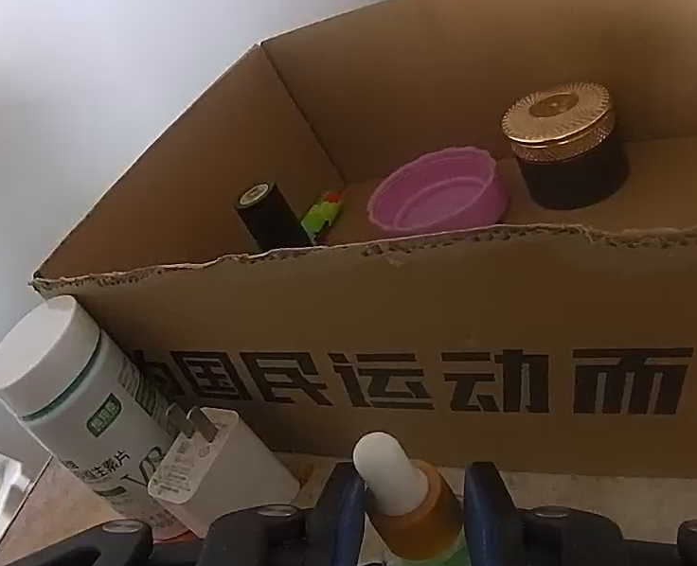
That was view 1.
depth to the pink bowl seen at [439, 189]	0.368 m
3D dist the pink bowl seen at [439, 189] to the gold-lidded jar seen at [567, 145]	0.081 m
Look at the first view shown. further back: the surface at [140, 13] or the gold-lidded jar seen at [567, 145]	the surface at [140, 13]
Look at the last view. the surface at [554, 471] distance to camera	0.225 m
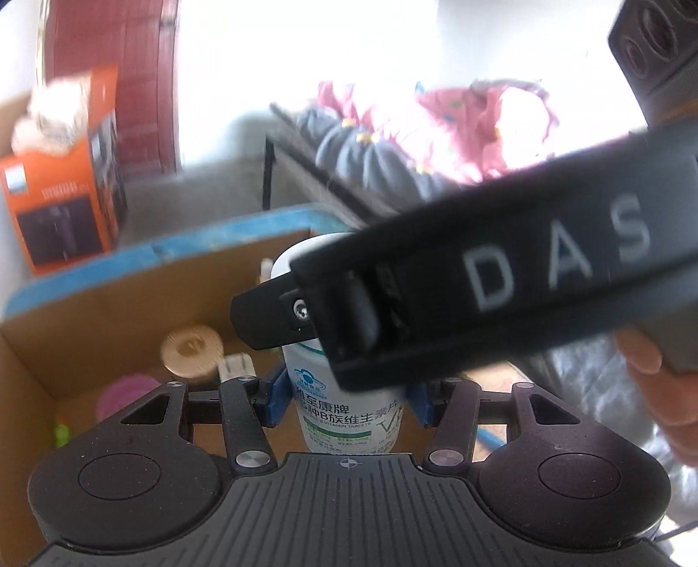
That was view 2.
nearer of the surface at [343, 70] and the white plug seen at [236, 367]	the white plug seen at [236, 367]
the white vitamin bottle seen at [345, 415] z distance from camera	0.110 m
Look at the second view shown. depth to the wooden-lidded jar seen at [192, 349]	0.244 m
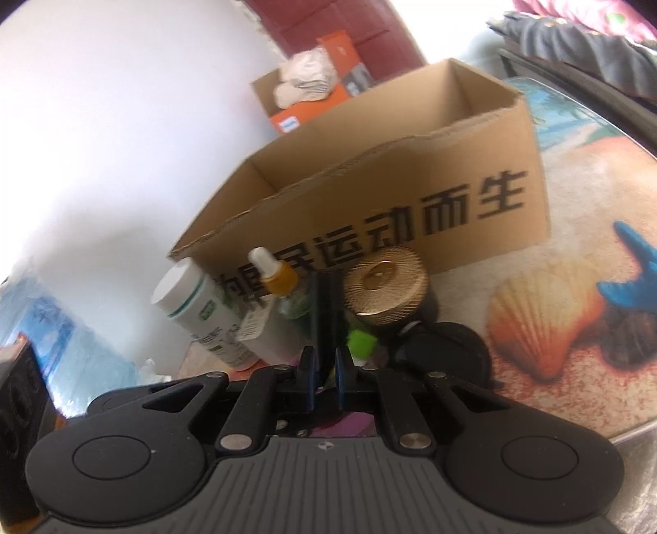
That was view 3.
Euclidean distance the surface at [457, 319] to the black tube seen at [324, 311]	0.090 m
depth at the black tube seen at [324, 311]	0.164 m
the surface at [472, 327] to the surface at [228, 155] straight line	1.235 m
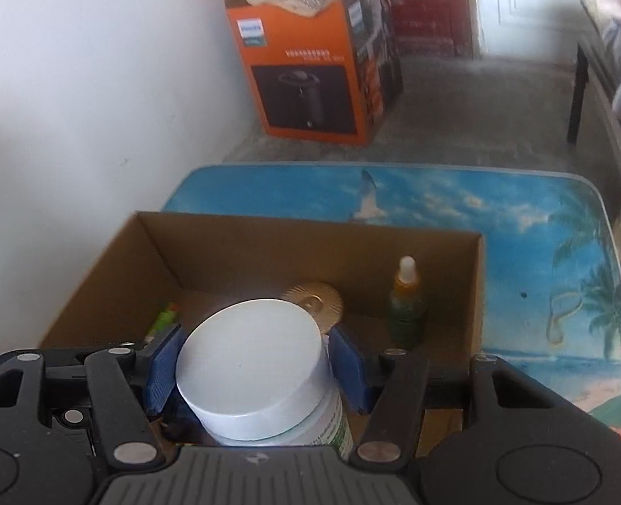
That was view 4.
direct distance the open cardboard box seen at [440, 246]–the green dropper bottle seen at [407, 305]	0.049 m
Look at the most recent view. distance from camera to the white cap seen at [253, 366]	0.112 m
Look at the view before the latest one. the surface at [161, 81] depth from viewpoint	0.889 m
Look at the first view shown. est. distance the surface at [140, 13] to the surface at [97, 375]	0.909 m
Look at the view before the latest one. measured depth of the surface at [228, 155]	1.162 m
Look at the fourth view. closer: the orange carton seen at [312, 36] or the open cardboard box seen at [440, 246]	the open cardboard box
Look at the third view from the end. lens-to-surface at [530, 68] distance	1.590 m
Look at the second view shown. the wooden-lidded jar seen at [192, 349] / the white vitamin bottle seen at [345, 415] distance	0.185 m
